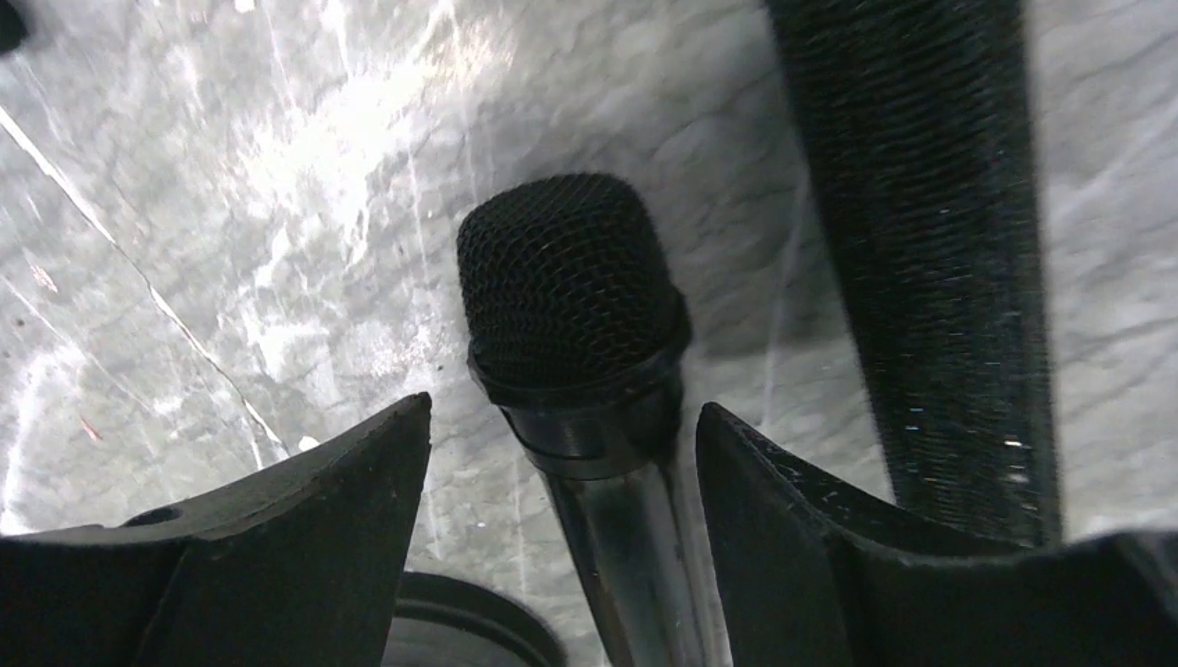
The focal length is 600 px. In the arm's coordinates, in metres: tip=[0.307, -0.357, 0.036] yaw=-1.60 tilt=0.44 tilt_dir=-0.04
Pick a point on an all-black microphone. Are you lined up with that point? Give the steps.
All-black microphone: pixel (570, 295)
Going straight down, the gripper lands at: (562, 407)
Gap right in the picture ~ 0.003 m
Gap up in the picture ~ 0.039 m
Picture right, in the arm's axes = (cos(yaw), sin(yaw)) = (cos(-1.60), sin(-1.60)) = (-0.029, -1.000)
Picture up, in the arm's axes = (-sin(yaw), cos(yaw)) = (1.000, -0.029)
Move = gap right * picture right + gap up * picture up = 0.003 * (-0.029, -1.000) + 0.039 * (1.000, -0.029) = (0.039, -0.004) m
New position = tip + move = (0.307, -0.357) + (0.039, -0.004) = (0.346, -0.361) m
Distance to move = sqrt(0.039**2 + (-0.004)**2) = 0.039 m
Lined up (within 0.02 m)? 0.039 >= 0.02, so no
